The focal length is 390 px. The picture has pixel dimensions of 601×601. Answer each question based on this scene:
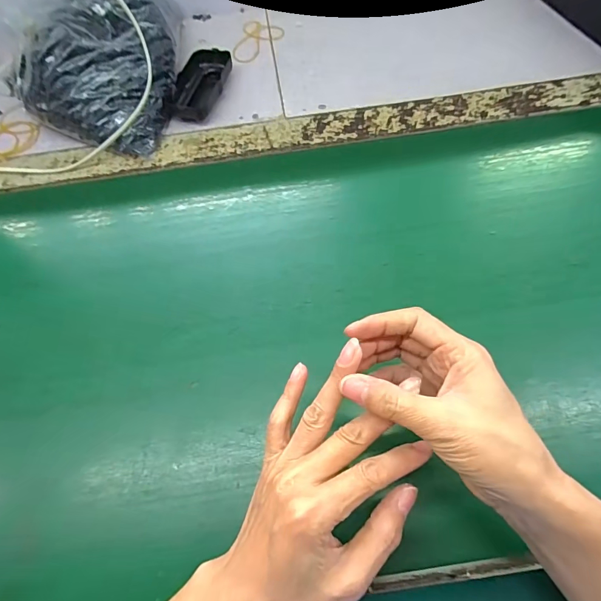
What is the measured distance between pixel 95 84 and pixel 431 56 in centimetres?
40.7

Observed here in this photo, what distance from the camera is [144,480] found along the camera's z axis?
29.9 centimetres

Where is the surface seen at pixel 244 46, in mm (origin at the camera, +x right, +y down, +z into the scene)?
(-75, -345, 524)

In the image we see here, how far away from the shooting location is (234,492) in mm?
295

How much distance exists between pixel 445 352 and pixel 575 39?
1.677 ft

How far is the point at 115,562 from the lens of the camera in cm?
28.0

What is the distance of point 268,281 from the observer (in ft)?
1.180

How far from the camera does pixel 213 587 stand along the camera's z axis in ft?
0.713

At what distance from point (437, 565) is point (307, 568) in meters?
0.130

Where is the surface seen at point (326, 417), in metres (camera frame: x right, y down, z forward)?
(0.015, 0.070, 0.231)

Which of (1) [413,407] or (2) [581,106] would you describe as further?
(2) [581,106]

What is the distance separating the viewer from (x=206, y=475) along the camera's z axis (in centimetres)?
29.8

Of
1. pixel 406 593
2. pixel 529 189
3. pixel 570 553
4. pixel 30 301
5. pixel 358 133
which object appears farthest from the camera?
pixel 358 133

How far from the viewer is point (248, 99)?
18.63 inches

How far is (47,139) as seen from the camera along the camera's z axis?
46.5 cm

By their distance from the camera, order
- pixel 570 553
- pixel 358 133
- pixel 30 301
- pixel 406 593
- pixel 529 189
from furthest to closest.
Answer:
pixel 358 133
pixel 529 189
pixel 30 301
pixel 406 593
pixel 570 553

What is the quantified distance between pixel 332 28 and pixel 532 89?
0.895 feet

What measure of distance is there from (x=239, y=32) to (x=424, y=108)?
289 millimetres

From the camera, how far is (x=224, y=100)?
0.472m

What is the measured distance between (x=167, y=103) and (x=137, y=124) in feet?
0.164

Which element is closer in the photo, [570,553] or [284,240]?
[570,553]

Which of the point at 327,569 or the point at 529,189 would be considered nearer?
the point at 327,569

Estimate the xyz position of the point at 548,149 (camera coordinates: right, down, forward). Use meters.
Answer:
(0.269, -0.164, 0.418)
